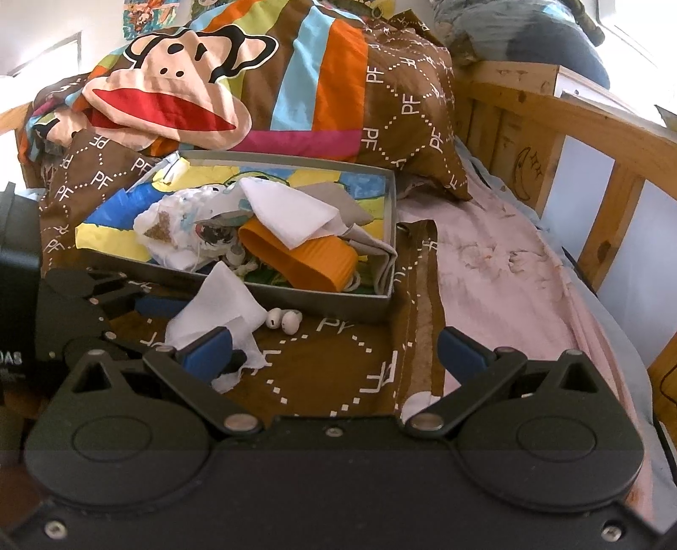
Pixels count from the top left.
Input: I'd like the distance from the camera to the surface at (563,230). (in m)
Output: 0.398
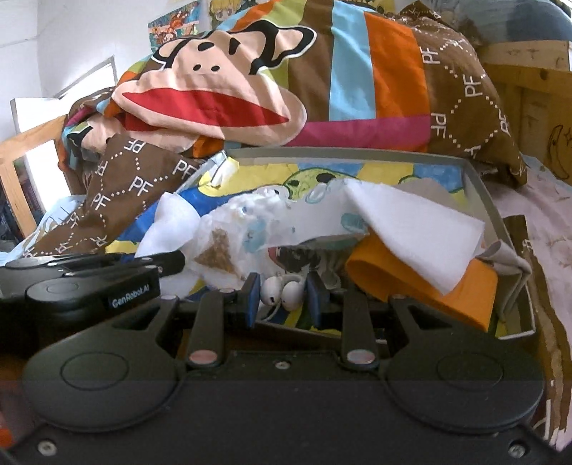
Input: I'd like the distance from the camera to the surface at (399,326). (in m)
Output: 0.070
